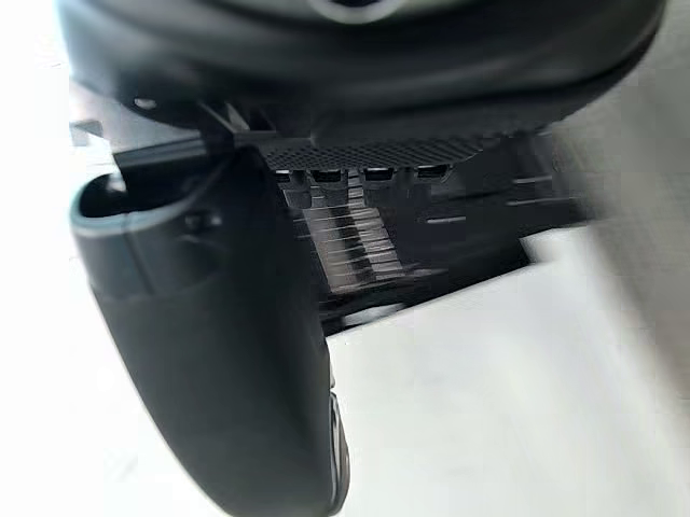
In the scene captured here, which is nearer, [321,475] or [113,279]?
[113,279]

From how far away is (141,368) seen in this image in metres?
0.049

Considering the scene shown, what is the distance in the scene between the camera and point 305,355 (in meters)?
0.064

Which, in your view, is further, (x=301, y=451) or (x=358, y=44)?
(x=301, y=451)

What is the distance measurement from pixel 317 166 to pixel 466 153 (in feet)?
0.121

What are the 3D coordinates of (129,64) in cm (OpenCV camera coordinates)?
(-2.9, -2.7, 4.4)

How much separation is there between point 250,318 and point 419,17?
0.047 meters

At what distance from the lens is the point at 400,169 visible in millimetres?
104

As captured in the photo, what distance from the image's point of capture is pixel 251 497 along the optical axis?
64 mm

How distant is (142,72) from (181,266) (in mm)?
27

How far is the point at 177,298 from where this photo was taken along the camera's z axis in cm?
4.5

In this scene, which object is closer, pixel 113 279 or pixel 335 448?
pixel 113 279

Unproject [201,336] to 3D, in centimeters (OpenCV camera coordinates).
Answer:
(-2.2, 1.1, 4.8)

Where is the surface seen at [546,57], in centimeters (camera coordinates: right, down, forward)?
(2.6, -2.8, 4.4)

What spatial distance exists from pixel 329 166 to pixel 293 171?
0.60 inches

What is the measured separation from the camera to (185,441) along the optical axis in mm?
55

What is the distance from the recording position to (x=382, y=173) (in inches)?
4.29

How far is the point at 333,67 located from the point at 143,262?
3.6 centimetres

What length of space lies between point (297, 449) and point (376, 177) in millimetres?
83

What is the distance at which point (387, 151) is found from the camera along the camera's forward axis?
0.077 meters

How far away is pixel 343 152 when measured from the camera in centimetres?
7.6
